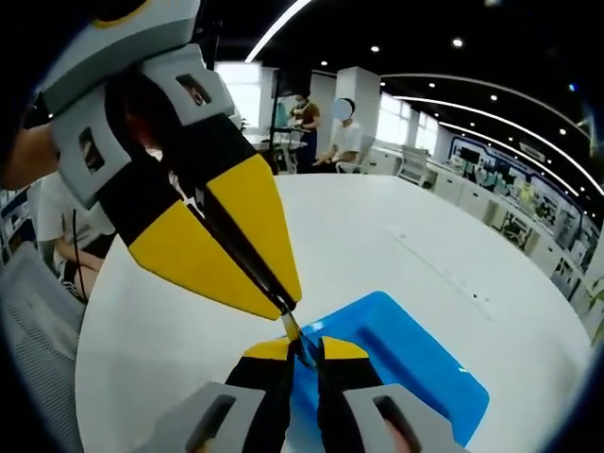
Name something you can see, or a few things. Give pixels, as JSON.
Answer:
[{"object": "tweezers", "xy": [290, 325]}]

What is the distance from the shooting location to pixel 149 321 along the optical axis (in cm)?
16.7

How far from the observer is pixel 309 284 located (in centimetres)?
26.0

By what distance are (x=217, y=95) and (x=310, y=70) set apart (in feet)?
6.147

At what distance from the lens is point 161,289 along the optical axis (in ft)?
0.698

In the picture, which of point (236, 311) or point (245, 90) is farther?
point (245, 90)

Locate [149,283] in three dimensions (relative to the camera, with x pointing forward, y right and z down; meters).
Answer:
(0.215, -0.223, 0.065)

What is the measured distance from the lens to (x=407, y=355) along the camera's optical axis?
15.1cm

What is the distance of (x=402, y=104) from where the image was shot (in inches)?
155.18

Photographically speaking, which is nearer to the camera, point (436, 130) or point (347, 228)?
point (347, 228)

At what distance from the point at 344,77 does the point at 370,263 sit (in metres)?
4.069

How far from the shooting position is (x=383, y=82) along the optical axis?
321.0 centimetres

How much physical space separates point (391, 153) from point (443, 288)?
2.801m

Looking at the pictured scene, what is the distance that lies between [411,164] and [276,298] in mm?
2878

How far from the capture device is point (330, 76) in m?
3.311

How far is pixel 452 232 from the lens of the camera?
0.453 meters

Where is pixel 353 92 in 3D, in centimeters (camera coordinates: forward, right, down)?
(280.4, 87.1, -265.0)

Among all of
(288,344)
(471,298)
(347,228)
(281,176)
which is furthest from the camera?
(281,176)
